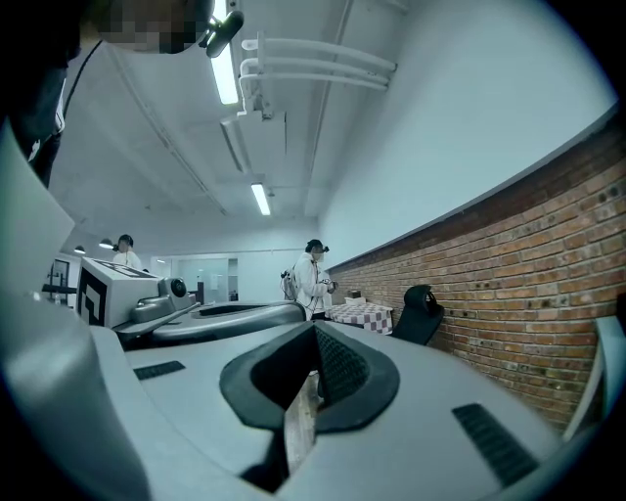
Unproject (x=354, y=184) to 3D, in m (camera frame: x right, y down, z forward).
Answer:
(0.549, -0.910, 1.934)

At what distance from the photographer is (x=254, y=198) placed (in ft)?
11.227

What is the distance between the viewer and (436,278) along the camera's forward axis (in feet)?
3.036

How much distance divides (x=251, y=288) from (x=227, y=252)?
4.154 ft

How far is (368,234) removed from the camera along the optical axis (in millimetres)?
1697

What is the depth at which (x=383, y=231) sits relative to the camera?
54.86 inches

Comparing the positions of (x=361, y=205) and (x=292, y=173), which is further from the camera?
(x=292, y=173)

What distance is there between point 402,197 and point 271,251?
145.65 inches

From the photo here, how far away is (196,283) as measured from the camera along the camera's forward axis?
3584 millimetres

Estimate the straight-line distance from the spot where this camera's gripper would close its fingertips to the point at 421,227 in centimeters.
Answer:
118.5

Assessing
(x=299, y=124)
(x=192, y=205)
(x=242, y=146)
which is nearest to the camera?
(x=242, y=146)

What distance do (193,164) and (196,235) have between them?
2.468 m

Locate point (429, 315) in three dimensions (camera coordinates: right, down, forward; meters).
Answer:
(0.701, 0.408, 0.724)

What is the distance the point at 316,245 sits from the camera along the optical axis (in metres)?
1.787

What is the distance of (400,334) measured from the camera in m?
0.930

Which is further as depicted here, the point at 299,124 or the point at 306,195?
the point at 306,195

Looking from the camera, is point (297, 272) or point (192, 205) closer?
point (297, 272)

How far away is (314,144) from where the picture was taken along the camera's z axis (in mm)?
2010

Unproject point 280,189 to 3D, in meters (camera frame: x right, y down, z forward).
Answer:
(-0.791, -1.344, 3.120)

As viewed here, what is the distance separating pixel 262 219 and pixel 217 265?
1918 mm

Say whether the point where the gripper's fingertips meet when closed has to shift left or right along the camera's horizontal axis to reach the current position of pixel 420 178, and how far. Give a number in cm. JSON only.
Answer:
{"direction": "right", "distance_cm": 76.3}

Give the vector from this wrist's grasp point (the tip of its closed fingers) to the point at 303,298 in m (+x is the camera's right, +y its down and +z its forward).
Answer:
(-0.115, 0.463, 1.369)

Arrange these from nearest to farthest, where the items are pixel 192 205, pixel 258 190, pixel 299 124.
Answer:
1. pixel 299 124
2. pixel 258 190
3. pixel 192 205

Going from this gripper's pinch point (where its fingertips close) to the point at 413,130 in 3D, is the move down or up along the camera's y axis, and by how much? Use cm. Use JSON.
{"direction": "up", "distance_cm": 95.6}

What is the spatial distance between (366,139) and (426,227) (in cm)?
127.3

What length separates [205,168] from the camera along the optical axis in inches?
87.79

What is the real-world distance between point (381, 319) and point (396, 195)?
122.8cm
